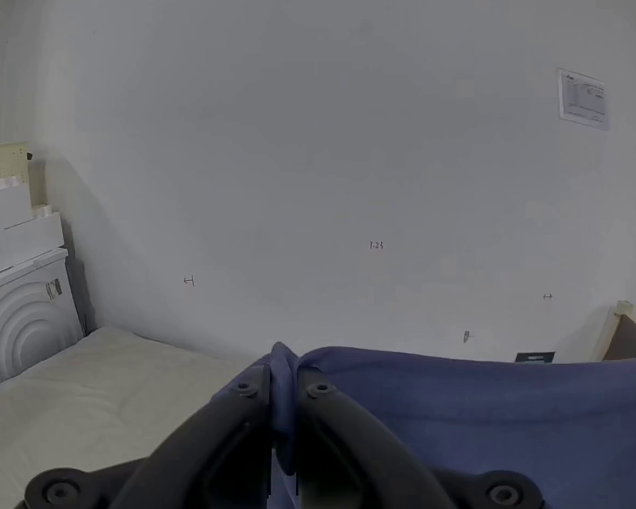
In this picture, how far from the camera is the spot at pixel (47, 176)? -> 1053 millimetres
Depth reading at the spot at pixel (56, 67)? -> 875 millimetres
Please tell me the depth of the spot at pixel (192, 206) as seen from the camera. -> 957 millimetres
distance from the spot at pixel (192, 206) to the spot at pixel (134, 8)? -> 836 millimetres
